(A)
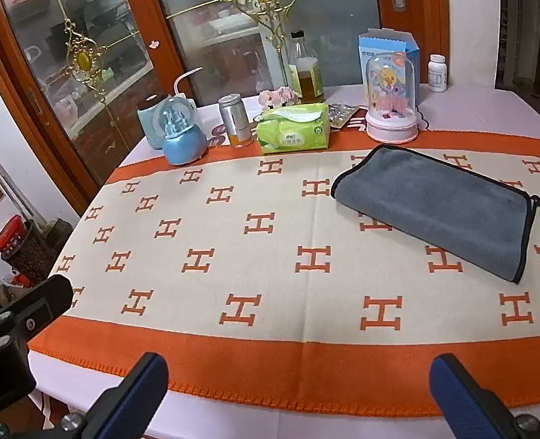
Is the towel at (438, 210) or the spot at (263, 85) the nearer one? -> The towel at (438, 210)
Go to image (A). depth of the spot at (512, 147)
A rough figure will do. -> Roughly 493 millimetres
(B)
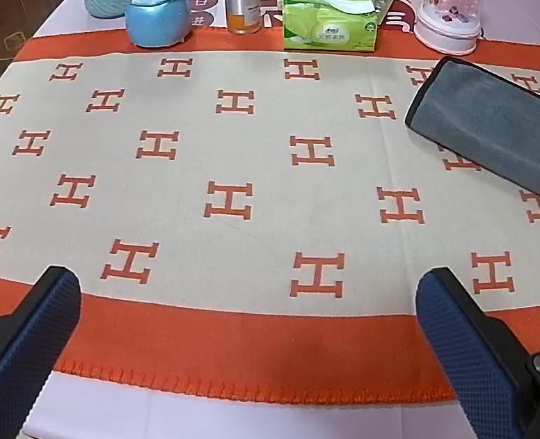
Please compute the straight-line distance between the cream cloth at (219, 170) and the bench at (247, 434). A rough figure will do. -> Roughly 271 millimetres
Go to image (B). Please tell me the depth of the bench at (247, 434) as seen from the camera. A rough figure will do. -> Roughly 311 millimetres
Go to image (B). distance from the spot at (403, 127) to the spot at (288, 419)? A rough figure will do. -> Roughly 350 millimetres
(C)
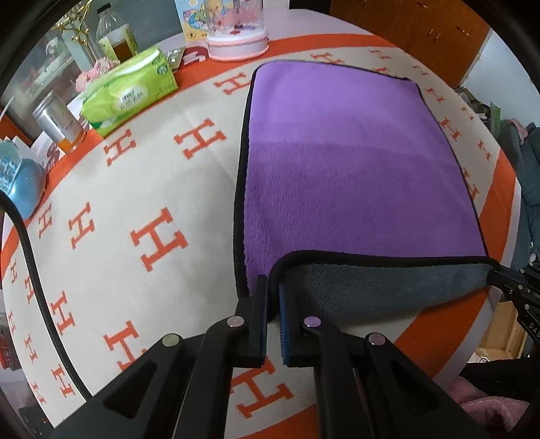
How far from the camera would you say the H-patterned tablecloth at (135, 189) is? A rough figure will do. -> Roughly 180 millimetres
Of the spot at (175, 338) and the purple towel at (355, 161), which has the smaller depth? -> The spot at (175, 338)
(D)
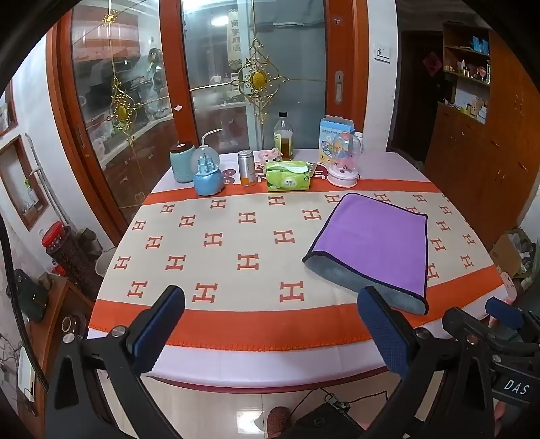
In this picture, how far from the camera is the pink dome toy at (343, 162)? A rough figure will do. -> Roughly 624 millimetres
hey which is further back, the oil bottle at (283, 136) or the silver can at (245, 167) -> The oil bottle
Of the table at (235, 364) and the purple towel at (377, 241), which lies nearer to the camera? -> The table
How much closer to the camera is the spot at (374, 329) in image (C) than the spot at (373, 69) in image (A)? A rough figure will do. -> 398 millimetres
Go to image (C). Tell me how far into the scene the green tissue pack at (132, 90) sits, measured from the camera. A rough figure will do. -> Roughly 178 millimetres
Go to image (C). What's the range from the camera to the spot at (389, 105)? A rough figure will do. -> Roughly 213 millimetres
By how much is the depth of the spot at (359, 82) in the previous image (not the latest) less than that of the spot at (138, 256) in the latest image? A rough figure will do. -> 246 millimetres
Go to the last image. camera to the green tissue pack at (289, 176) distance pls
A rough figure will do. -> Roughly 612 millimetres
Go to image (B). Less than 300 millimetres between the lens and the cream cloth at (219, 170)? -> Nope
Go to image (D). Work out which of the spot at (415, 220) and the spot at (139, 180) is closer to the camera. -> The spot at (415, 220)
